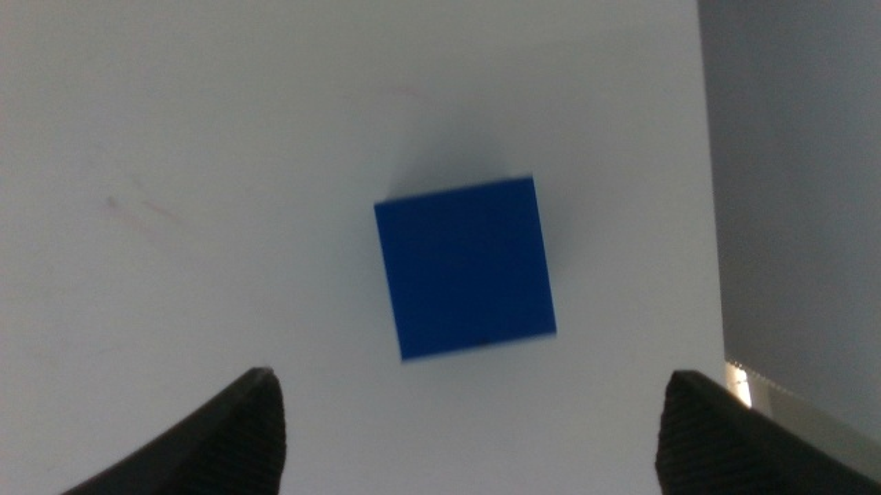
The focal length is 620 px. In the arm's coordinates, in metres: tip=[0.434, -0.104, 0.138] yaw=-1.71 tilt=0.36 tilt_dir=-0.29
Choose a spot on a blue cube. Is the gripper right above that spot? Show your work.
Blue cube: pixel (465, 266)
Where the gripper would land: (446, 355)
Gap right in the image ≈ 0.005 m
Gap up in the image ≈ 0.028 m
Image right, in the arm's axes = (cos(yaw), sin(yaw)) = (cos(-1.71), sin(-1.71)) = (-0.139, -0.990)
Image up, in the arm's axes = (-sin(yaw), cos(yaw)) = (0.990, -0.139)
Move = gap right × image right + gap up × image up = 0.005 × (-0.139, -0.990) + 0.028 × (0.990, -0.139) = (0.027, -0.009) m
New position = tip + move = (0.434, -0.104) + (0.027, -0.009) = (0.461, -0.113) m
Distance to move = √(0.027² + (-0.009)²) = 0.028 m
Lined up (within 0.02 m)? 0.028 ≥ 0.02, so no
